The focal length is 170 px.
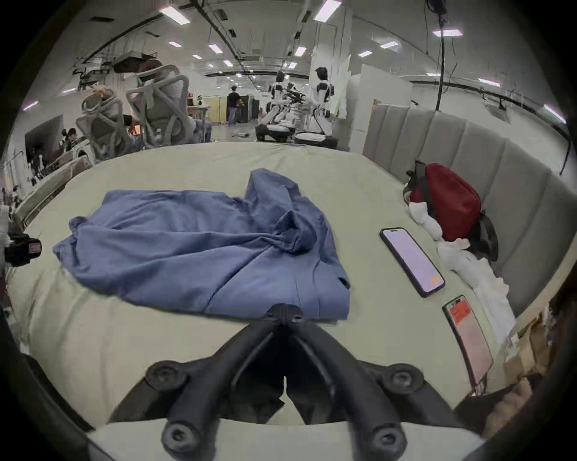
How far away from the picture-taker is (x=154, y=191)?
0.34 m

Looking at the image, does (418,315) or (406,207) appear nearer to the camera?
(418,315)

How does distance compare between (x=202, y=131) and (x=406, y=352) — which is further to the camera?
(x=202, y=131)

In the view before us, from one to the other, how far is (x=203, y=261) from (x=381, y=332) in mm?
237

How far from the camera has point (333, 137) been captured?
2468mm

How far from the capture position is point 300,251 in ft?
0.74

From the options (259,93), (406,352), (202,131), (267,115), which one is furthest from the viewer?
(259,93)

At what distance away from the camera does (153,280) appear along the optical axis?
16.4cm

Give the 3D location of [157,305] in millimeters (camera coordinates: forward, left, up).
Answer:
(152, 156, -89)

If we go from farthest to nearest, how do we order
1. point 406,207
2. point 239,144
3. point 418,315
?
point 239,144
point 406,207
point 418,315

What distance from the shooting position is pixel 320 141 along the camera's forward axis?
2429 millimetres

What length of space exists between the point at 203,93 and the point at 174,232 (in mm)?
7849

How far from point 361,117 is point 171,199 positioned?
304.3 centimetres

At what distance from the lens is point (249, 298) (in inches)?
6.38

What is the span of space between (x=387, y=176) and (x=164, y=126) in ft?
4.77

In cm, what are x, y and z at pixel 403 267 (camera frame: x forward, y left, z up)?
(24.7, -19.7, -6.3)

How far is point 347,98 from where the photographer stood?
8.288ft

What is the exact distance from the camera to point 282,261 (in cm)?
21.0

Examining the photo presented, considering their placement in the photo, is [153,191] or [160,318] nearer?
[160,318]

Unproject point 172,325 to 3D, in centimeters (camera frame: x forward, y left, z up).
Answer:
(14.2, 12.8, -10.5)

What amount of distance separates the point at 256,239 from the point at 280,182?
17.4 centimetres

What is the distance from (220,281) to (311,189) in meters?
0.33

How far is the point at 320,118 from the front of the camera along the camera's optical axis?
237.4cm
